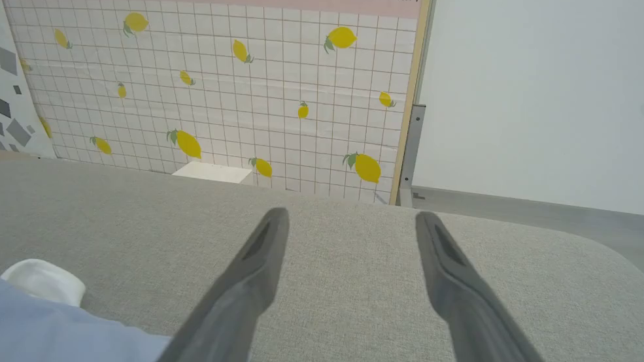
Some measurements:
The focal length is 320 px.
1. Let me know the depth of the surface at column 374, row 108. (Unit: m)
0.855 metres
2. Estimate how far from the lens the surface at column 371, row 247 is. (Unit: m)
0.379 metres
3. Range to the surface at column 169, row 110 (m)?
0.999 metres
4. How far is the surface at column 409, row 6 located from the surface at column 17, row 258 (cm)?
81.8 centimetres
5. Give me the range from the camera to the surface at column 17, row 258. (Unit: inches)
13.6 inches
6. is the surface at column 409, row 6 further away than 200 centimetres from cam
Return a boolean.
false
